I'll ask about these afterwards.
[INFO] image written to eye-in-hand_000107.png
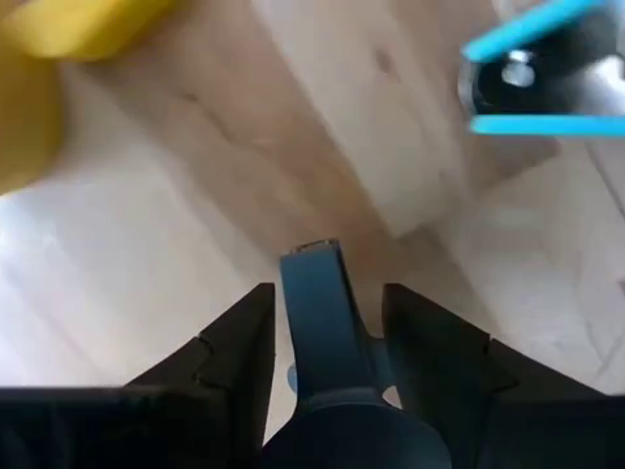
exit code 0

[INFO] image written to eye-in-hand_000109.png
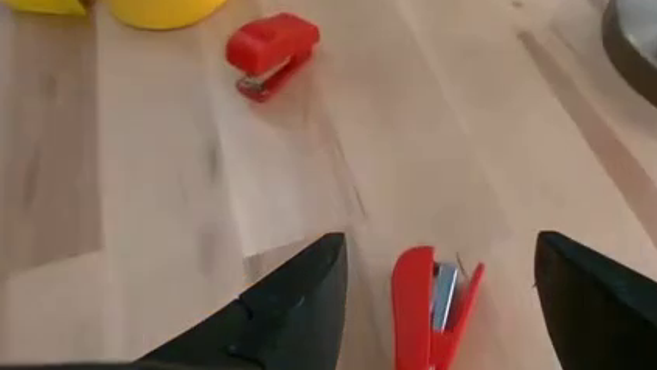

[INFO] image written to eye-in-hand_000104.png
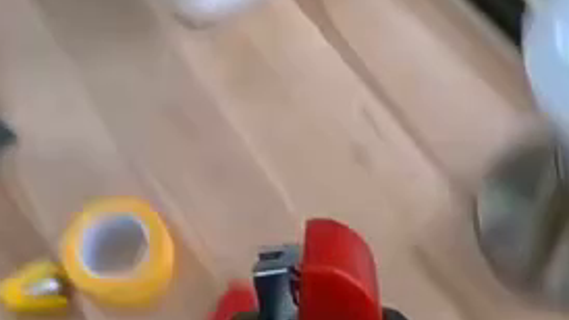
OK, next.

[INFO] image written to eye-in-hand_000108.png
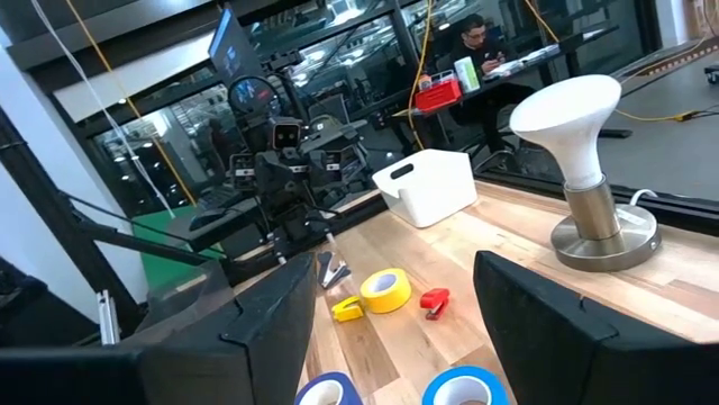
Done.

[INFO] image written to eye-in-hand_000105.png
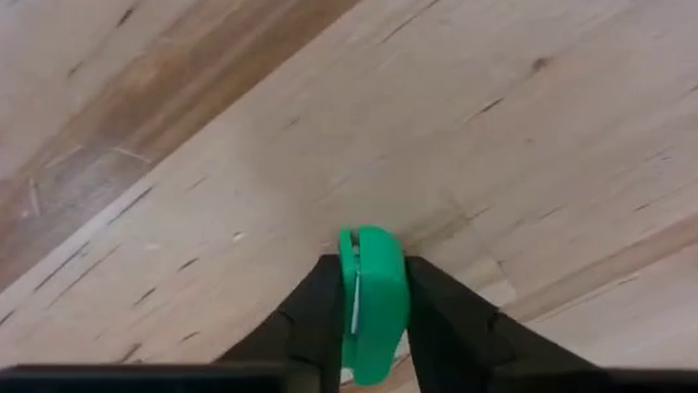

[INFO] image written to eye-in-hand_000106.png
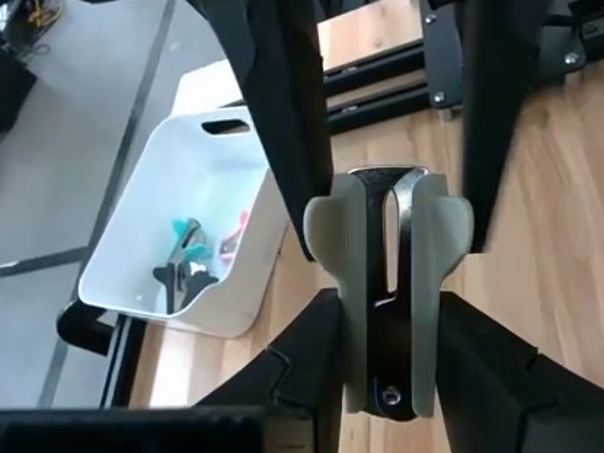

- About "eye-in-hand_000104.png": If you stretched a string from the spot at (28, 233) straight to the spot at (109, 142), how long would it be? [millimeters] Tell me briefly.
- Around 78 mm, point to point.
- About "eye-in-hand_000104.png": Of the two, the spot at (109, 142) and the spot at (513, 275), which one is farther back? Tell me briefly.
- The spot at (109, 142) sits farther back.
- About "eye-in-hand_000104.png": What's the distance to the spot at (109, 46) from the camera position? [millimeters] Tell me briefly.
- Approximately 477 mm.
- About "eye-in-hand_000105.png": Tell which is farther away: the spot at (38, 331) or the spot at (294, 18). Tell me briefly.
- the spot at (38, 331)
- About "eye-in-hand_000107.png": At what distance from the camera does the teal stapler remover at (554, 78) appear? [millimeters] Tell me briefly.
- Estimated at 87 mm.
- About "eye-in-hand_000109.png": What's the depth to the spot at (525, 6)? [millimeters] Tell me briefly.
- Close to 224 mm.
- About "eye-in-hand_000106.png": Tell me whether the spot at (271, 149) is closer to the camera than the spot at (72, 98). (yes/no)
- yes
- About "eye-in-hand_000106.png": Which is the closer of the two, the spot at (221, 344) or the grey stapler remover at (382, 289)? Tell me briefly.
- I'd say the grey stapler remover at (382, 289).
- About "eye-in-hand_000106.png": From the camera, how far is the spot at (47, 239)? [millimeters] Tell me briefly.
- Around 2285 mm.
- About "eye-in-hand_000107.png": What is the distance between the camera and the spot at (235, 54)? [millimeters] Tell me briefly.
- The depth is 101 mm.
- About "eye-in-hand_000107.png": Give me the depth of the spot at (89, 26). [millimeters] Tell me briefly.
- About 86 mm from the camera.
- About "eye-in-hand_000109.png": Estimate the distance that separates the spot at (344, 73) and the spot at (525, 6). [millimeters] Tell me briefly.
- About 94 mm apart.
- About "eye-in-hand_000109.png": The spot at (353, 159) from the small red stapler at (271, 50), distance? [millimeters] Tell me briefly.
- I'd say 53 mm.
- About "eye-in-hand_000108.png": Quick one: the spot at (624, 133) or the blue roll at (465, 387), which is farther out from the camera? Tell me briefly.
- I think the spot at (624, 133).
